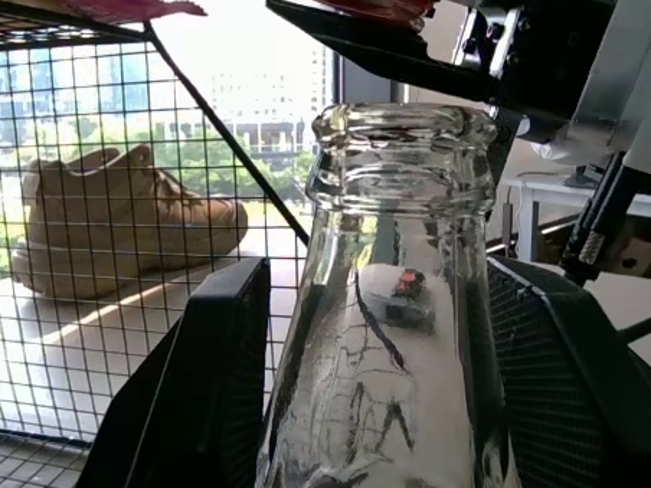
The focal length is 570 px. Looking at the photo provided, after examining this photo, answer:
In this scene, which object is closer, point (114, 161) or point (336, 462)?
point (336, 462)

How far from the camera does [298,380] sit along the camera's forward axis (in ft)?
0.26

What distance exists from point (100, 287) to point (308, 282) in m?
0.46

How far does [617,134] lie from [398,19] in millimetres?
60

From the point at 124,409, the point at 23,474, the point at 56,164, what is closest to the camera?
the point at 124,409

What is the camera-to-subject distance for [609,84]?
129mm

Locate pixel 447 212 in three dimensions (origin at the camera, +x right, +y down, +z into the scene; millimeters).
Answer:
(17, -5, 82)

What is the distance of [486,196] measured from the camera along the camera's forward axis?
0.08 m

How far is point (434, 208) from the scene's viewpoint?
82mm

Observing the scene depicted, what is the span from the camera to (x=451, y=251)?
0.08 m

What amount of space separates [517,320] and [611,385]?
0.02 meters

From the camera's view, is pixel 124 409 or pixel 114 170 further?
pixel 114 170

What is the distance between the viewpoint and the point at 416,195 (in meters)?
0.08

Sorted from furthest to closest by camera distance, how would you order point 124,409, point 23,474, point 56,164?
point 56,164 > point 23,474 > point 124,409

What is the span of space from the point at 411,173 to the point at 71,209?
0.44m

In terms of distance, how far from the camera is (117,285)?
0.52 metres

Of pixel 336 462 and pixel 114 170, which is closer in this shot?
pixel 336 462

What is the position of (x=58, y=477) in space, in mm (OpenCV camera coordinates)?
(-127, 111, 271)

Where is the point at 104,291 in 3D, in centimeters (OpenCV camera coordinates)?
(-19.6, 4.2, 50.5)

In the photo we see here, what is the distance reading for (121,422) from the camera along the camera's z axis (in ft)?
0.22

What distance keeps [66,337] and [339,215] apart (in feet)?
1.35

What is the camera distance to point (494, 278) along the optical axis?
0.09 m
